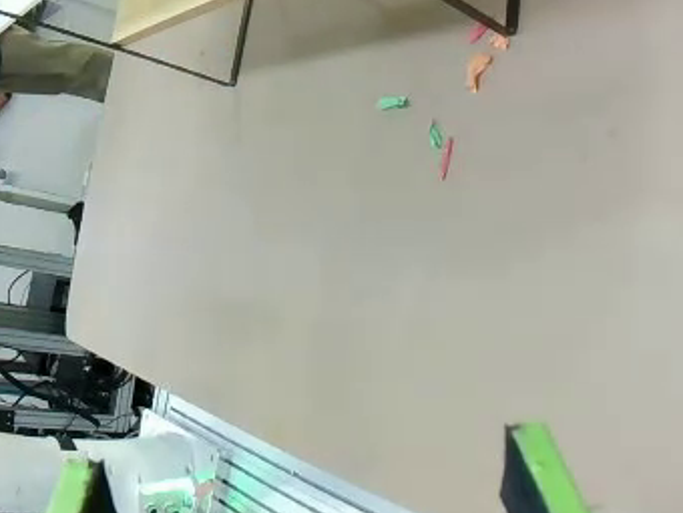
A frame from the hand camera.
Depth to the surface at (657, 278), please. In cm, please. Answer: I'd say 42.2 centimetres.
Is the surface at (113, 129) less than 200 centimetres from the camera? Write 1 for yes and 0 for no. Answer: 1
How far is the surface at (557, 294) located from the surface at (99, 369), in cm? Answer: About 224.9 centimetres, straight-line.
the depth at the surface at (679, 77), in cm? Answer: I'd say 42.4 centimetres.
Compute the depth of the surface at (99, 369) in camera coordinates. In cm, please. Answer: Maybe 245.3 centimetres.
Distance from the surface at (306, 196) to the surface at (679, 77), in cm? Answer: They're about 37.6 centimetres apart.
